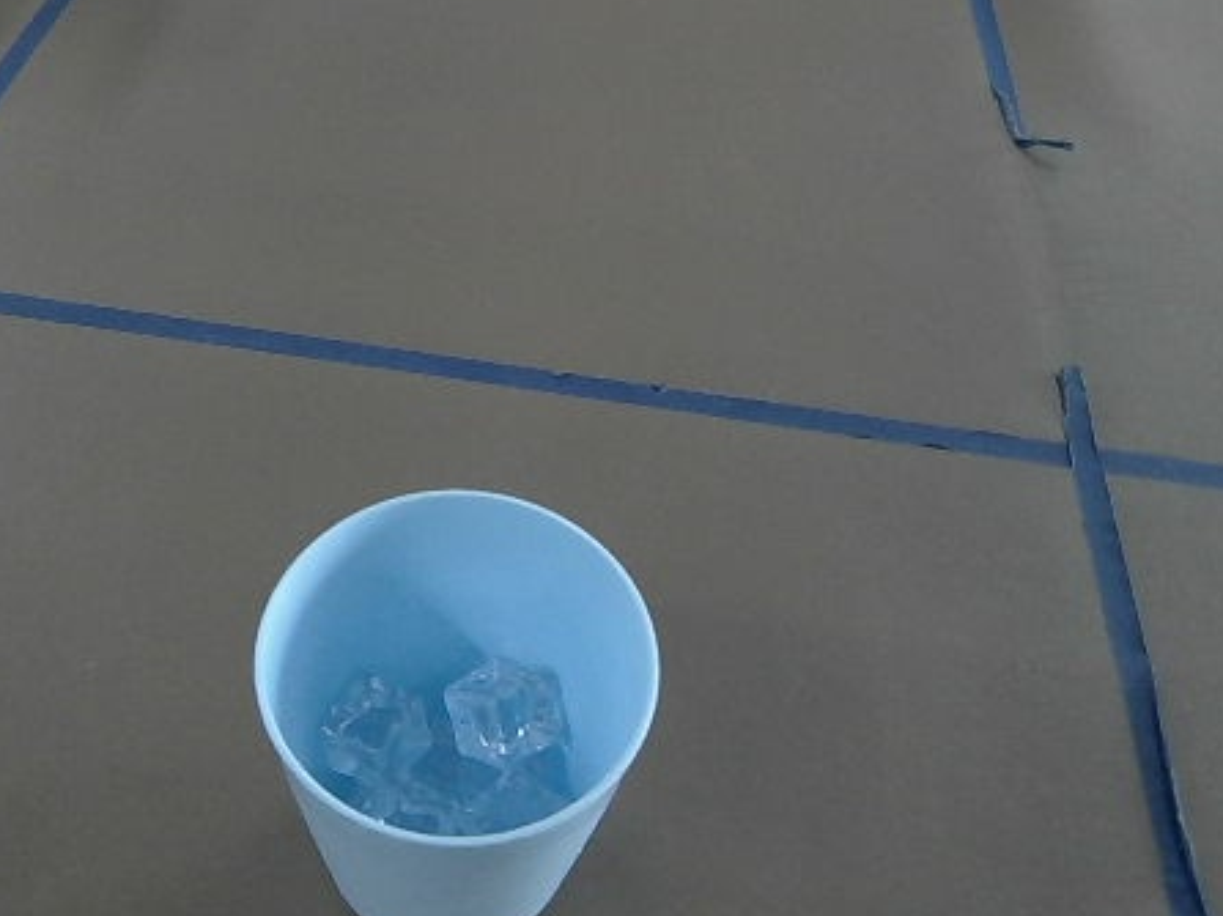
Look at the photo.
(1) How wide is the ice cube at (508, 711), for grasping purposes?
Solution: 2.5 cm
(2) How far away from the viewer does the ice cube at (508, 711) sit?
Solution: 28.9 cm
